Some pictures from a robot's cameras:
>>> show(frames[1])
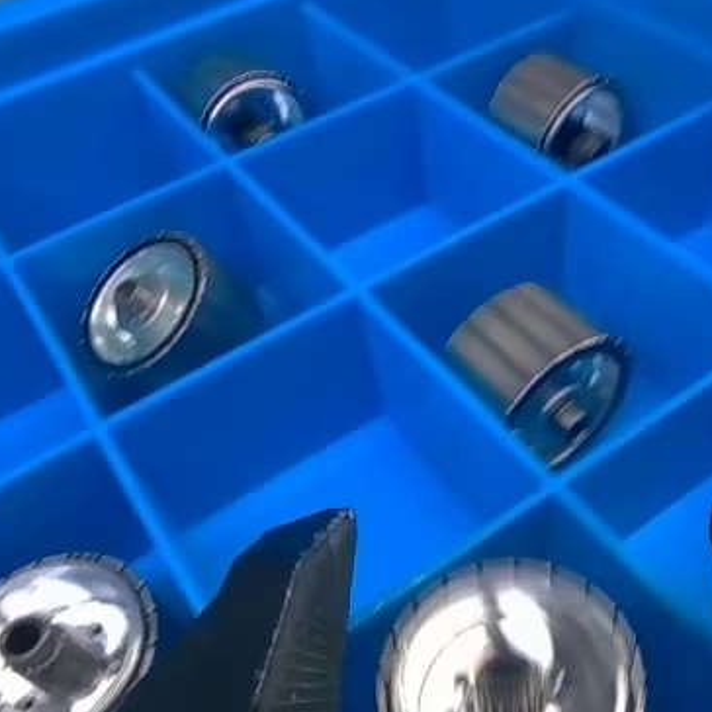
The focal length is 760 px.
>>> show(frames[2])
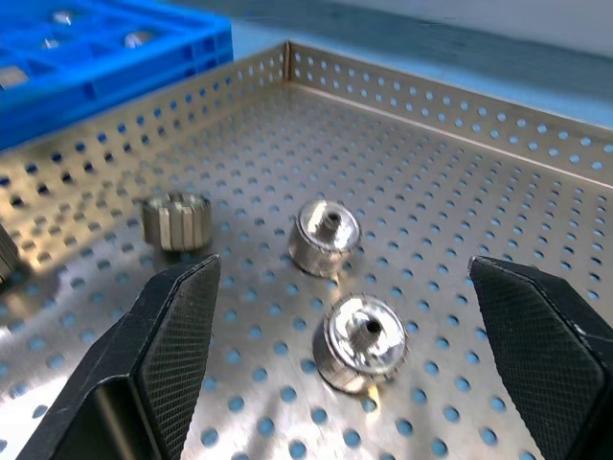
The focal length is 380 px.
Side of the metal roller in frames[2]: left.
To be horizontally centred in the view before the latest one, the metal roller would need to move left.
